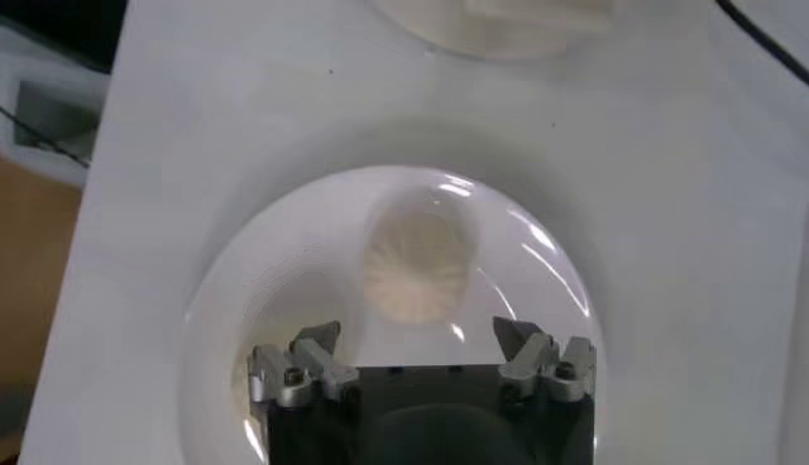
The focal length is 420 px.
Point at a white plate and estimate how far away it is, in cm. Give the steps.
Pixel: (282, 283)
Opposite edges: (183, 344), (567, 257)
Span in the image = sqrt((567 - 183)^2 + (344 - 257)^2) = 394 px
Real span: about 28.8 cm
Depth = focal length * real span / span in the image = 420 * 28.8 / 394 = 30.7 cm
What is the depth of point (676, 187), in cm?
36.1
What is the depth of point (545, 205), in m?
0.348
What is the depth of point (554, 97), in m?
0.353
